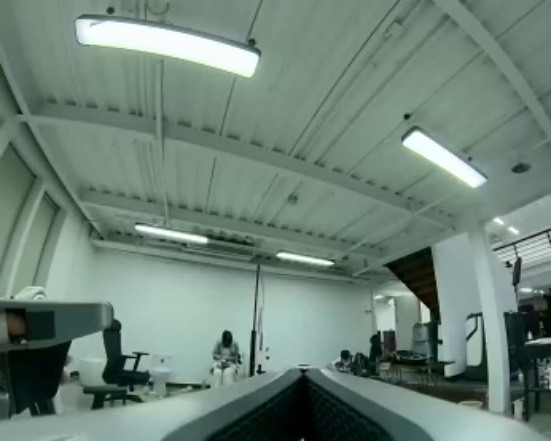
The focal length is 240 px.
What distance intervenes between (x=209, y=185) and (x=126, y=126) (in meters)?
1.237

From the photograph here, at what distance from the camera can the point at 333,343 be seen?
188.10 inches

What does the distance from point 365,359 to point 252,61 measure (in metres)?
3.970

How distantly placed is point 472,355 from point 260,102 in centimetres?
430.2

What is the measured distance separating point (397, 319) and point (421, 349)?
1.125 m

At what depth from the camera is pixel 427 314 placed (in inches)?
192.56

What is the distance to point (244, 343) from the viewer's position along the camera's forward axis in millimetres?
4271

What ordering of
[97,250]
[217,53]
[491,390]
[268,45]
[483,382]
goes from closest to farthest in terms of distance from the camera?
[217,53]
[268,45]
[491,390]
[483,382]
[97,250]

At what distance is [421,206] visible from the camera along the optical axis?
9.736ft

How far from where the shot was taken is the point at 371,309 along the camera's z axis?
16.472ft

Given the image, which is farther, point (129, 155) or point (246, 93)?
point (129, 155)

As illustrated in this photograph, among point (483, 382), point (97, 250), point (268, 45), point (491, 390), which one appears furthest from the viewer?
point (97, 250)

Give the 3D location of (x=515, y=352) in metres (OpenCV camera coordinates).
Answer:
(3.630, 1.934, 2.231)

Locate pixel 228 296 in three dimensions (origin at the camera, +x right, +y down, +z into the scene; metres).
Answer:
(-0.947, 1.479, 4.561)

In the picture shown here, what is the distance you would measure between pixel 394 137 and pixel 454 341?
322.6cm

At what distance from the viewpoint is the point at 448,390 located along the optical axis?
2.306 m

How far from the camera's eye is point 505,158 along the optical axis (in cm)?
193.7

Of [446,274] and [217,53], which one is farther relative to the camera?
[446,274]

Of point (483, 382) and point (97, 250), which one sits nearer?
point (483, 382)

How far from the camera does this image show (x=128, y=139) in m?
2.369

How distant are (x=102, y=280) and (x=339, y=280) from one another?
498.4 cm

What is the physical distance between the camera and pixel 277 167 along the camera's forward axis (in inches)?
93.04

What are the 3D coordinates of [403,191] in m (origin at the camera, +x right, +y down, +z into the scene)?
(1.609, -0.400, 2.791)
